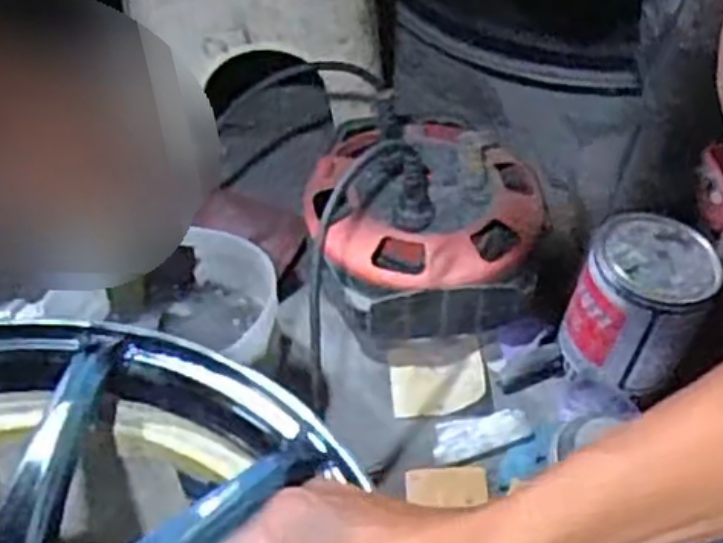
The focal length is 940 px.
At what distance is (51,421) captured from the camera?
529 mm

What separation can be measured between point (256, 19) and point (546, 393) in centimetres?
39.7

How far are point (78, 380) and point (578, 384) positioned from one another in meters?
0.385

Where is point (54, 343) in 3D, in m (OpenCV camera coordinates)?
(-0.169, 0.041, 0.562)

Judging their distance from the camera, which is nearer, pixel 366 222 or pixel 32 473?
pixel 32 473

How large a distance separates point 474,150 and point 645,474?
46.4cm

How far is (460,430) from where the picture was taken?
0.729 meters

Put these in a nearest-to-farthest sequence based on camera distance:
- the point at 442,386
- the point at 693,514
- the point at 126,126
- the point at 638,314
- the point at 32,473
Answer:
the point at 693,514 < the point at 32,473 < the point at 638,314 < the point at 442,386 < the point at 126,126

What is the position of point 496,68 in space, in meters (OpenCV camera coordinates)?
(0.150, -0.223, 1.034)

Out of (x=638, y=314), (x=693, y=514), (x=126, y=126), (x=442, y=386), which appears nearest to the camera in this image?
(x=693, y=514)

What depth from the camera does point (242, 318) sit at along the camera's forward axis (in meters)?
0.779

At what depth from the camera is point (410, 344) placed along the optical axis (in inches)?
31.26

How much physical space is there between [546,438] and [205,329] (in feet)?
0.923

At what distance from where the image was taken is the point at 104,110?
33.37 inches

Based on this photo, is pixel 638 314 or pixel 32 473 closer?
pixel 32 473

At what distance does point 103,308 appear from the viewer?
2.528 ft

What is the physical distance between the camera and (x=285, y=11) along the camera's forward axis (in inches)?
32.28

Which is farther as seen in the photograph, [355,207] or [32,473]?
[355,207]

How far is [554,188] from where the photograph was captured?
0.976 m

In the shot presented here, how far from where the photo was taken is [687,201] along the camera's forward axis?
777mm

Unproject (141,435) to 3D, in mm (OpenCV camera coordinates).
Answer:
(-124, 95, 565)

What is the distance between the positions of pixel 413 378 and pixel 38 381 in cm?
30.1

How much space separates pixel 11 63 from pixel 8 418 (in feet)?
1.104
